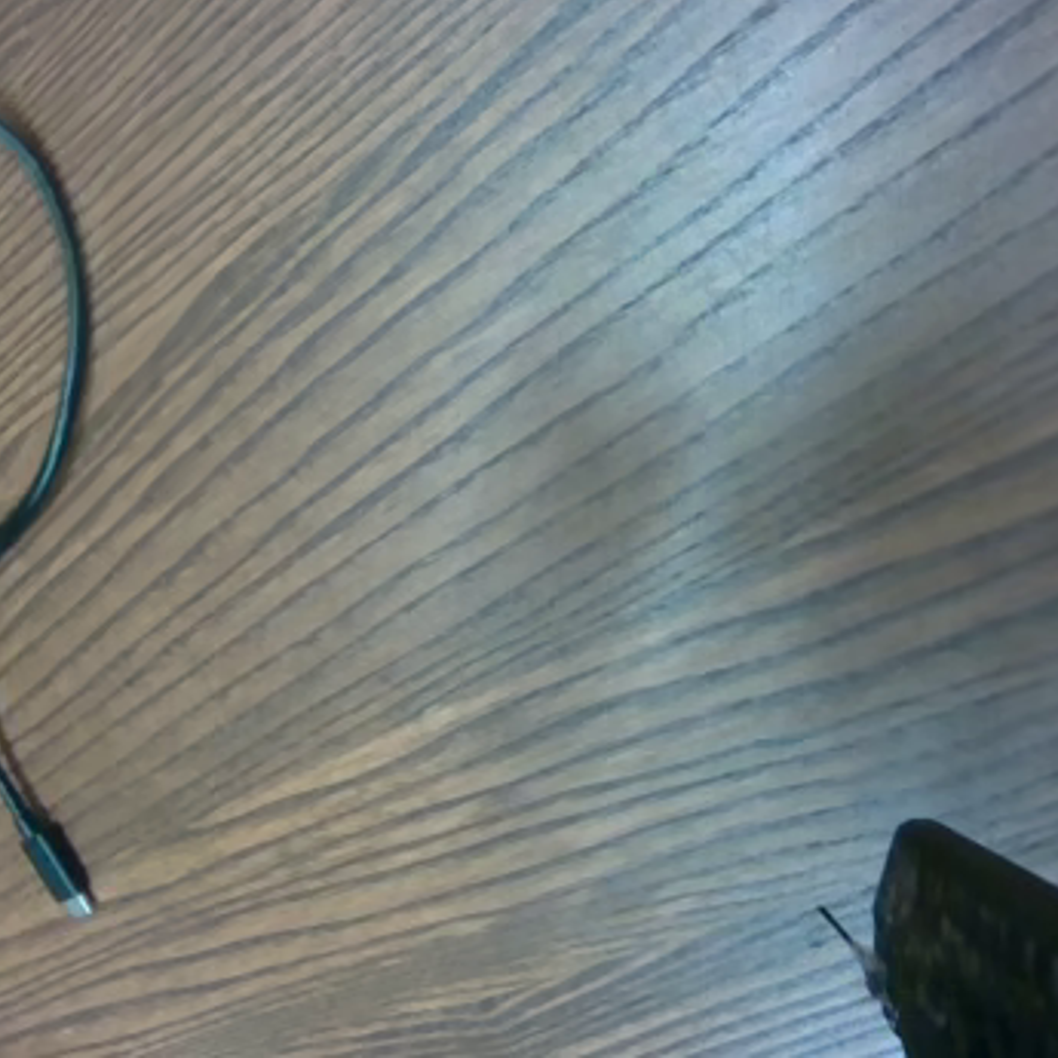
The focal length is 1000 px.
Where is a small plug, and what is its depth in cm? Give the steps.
Position in the image: (53, 857)
Opposite edges: (34, 823), (88, 916)
Span in the image = sqrt((88 - 34)^2 + (916 - 823)^2) = 108 px
True span ≈ 3.3 cm
Distance from the camera = focal length * true span / span in the image = 1000 * 3.3 / 108 = 30.6 cm
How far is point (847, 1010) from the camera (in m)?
0.219
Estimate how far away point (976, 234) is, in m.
0.182
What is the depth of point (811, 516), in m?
0.203
